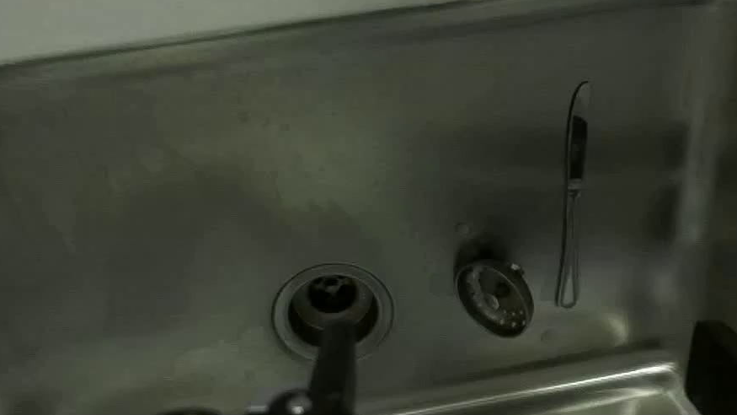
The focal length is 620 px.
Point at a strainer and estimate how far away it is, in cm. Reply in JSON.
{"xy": [494, 298], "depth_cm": 57.1}
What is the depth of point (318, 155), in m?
0.514
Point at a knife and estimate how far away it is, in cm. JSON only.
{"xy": [573, 188], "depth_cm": 55.6}
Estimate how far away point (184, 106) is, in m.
0.477
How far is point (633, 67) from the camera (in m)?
0.505
